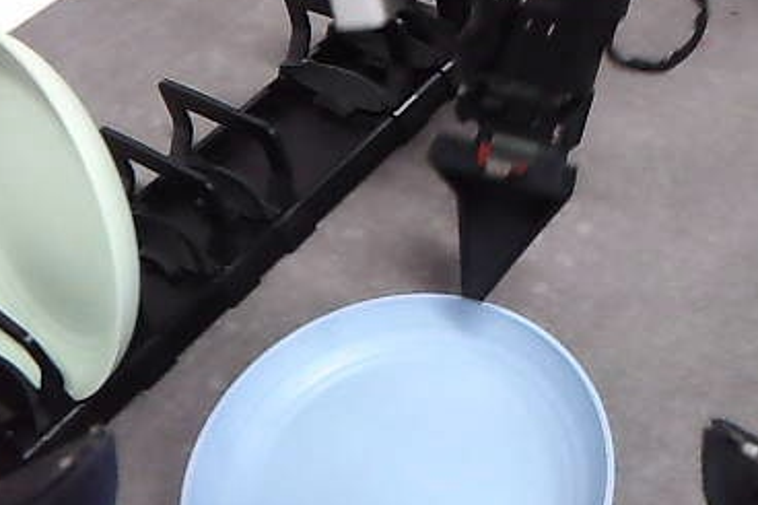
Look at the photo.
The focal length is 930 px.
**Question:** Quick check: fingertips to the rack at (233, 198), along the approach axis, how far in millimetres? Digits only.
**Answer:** 418

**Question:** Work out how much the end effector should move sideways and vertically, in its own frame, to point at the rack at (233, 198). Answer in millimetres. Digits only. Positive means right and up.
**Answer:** -105, -84

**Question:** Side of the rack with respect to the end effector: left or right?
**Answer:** left

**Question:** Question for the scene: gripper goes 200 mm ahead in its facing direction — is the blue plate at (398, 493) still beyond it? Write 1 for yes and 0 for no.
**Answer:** 1

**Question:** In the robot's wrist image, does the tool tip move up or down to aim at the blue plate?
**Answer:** down

